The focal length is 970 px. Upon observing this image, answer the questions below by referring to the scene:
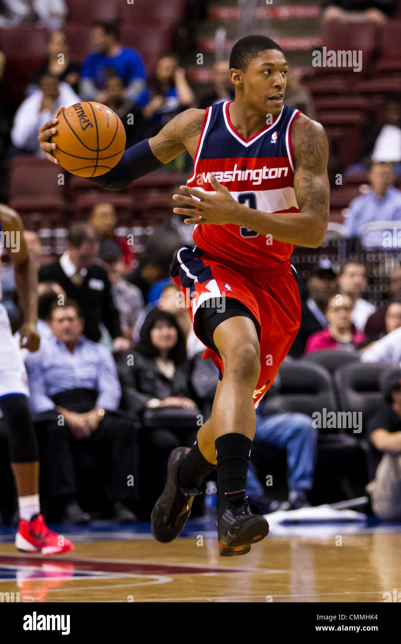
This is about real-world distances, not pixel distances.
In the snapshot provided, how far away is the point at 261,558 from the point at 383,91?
9.17 metres

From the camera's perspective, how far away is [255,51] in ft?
13.4

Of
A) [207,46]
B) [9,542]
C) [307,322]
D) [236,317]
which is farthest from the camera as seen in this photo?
[207,46]

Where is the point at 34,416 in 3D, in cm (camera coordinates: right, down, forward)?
(-125, 72, 732)

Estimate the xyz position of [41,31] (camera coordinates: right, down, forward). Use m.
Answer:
(-2.41, -4.42, 14.70)

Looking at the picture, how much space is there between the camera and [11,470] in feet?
24.6

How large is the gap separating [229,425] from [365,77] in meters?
10.9

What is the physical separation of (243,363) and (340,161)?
30.9 ft

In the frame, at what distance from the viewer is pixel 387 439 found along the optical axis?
7.32m

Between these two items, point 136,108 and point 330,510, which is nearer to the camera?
point 330,510

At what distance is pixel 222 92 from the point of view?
11.4m

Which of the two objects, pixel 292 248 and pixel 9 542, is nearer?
pixel 292 248

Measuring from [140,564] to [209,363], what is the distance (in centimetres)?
281

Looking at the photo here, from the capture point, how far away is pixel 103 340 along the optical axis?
8.71 m

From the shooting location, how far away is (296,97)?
11.5m

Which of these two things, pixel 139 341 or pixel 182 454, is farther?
pixel 139 341

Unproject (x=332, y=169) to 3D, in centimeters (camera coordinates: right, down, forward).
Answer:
(169, -195, 1237)

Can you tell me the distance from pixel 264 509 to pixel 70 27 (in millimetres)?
9814

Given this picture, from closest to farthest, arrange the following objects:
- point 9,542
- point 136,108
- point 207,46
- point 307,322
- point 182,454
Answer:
point 182,454 < point 9,542 < point 307,322 < point 136,108 < point 207,46

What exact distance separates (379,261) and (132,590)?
6092 mm

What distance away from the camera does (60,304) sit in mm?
7676

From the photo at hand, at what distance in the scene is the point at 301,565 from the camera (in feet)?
16.8

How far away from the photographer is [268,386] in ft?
14.4
